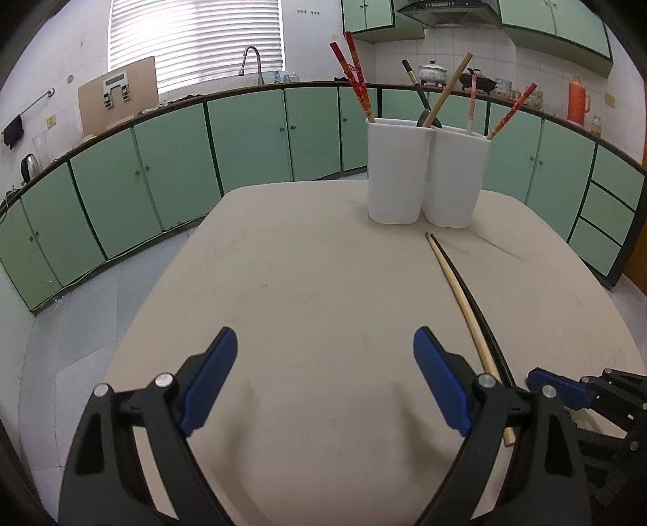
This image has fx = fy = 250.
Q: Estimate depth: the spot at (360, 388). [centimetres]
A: 14.2 centimetres.
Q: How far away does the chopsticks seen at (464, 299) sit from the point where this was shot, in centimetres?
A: 18.9 centimetres.
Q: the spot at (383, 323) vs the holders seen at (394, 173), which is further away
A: The holders seen at (394, 173).
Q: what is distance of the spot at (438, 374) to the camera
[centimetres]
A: 8.5 centimetres.
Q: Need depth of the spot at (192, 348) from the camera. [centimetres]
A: 16.7 centimetres.
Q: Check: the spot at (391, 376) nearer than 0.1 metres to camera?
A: No.
